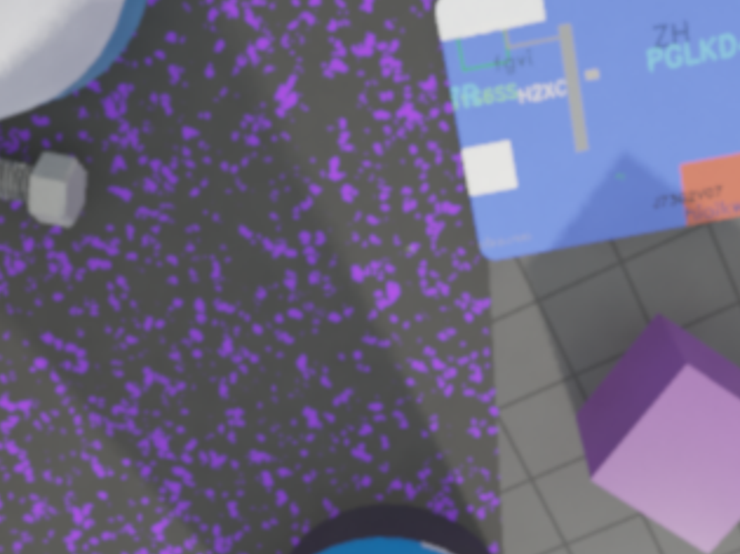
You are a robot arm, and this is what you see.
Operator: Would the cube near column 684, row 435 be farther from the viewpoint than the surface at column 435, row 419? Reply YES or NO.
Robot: NO
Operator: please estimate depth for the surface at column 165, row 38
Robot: roughly 20.4 centimetres
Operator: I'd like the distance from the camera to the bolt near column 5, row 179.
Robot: roughly 20.6 centimetres
